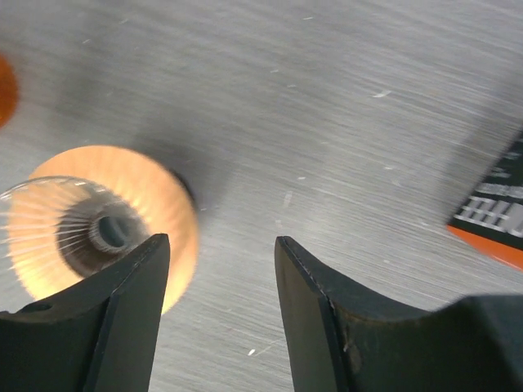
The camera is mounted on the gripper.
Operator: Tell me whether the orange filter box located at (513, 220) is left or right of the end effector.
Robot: Right.
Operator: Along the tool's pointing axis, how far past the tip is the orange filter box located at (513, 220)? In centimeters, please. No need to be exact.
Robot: 9cm.
